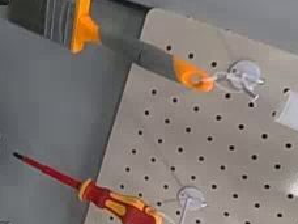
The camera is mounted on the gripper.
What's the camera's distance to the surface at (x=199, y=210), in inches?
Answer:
It's 15 in away.
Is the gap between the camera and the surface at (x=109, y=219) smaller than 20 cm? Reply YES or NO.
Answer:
NO
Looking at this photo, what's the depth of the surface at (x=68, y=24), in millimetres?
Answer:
Its depth is about 274 mm.
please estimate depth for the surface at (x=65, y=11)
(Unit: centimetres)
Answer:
I'd say 27 cm.
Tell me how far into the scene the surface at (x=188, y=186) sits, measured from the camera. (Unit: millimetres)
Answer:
Depth: 374 mm.
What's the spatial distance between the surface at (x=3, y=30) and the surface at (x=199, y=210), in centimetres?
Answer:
approx 40 cm
